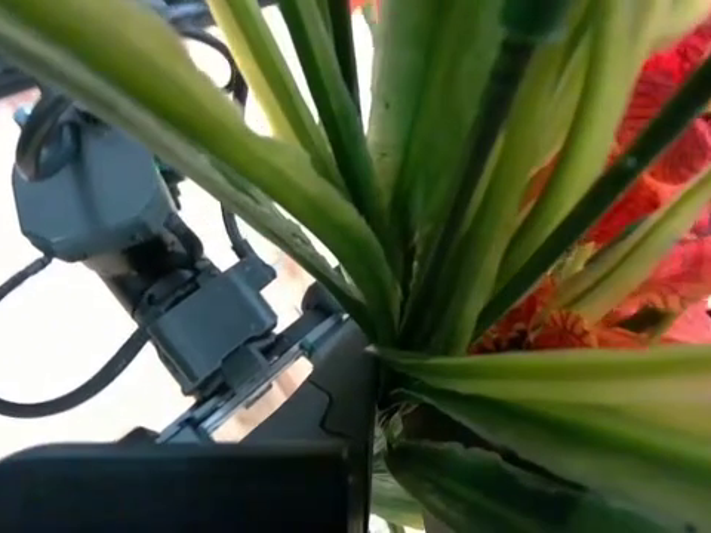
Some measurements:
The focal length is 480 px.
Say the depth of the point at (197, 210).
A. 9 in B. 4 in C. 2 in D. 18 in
D
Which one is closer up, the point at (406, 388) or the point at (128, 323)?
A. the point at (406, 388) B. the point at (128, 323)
A
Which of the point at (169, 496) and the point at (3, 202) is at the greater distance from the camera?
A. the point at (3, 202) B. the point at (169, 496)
A
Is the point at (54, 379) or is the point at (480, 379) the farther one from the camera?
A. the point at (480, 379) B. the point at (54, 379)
B
